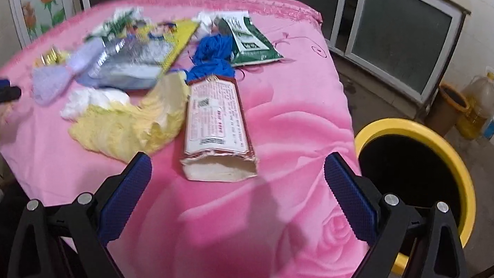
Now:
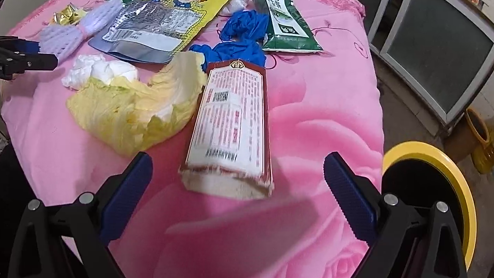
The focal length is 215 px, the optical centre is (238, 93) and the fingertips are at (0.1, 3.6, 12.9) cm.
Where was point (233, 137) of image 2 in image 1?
[219, 129]
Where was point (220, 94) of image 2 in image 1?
[202, 102]
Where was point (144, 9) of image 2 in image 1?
[123, 46]
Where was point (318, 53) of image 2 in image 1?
[280, 60]
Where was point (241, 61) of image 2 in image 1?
[215, 75]
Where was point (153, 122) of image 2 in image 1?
[153, 128]
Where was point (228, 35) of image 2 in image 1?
[200, 59]
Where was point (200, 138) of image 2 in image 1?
[193, 134]
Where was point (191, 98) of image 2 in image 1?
[180, 106]
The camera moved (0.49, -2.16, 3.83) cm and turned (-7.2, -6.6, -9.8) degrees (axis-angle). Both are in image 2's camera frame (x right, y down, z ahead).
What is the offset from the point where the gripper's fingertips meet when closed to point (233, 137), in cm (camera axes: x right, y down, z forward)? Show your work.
Same point in image 1: (219, 129)
Lens distortion: small
Corrected for the turn = (219, 129) rotated by (7.2, 6.6, 9.8) degrees = (240, 100)
Shift in y = 100 - 137 = -37 px
Pixels from centre = 100 - 93 = 7 px
Depth = (focal length * move down - pixels from centre * move ahead) / shift = (215 * (-2.16) - 7 * 3.83) / (-37) = (-464.4 - 26.81) / (-37) = -491.21 / (-37) = 13.3 cm
Right of the camera = (x - centre x) * depth / focal length = (233 - 238) * 13.3 / 215 = -0.3 cm
Down from the camera = (y - centre y) * depth / focal length = (137 - 93) * 13.3 / 215 = 2.7 cm
Offset = (right, down, depth) - fingertips = (-0.3, 2.7, 13.3) - (0.1, 3.6, 12.9) = (-0.4, -0.9, 0.4) cm
Would closing now pinch that exact spot? maybe
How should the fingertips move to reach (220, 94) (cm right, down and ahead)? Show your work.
Same point in image 1: (202, 102)
Lens distortion: small
Corrected for the turn = (202, 102) rotated by (7.2, 6.6, 9.8) degrees = (228, 71)
Shift in y = 71 - 94 = -23 px
Pixels from centre = 71 - 93 = -22 px
Depth = (focal length * move down - pixels from centre * move ahead) / shift = (215 * (-2.16) - (-22) * 3.83) / (-23) = (-464.4 - (-84.26)) / (-23) = -380.14 / (-23) = 16.5 cm
Right of the camera = (x - centre x) * depth / focal length = (220 - 238) * 16.5 / 215 = -1.4 cm
Down from the camera = (y - centre y) * depth / focal length = (94 - 93) * 16.5 / 215 = 0.1 cm
Offset = (right, down, depth) - fingertips = (-1.4, 0.1, 16.5) - (0.1, 3.6, 12.9) = (-1.5, -3.5, 3.6) cm
Would closing now pinch that exact spot? no
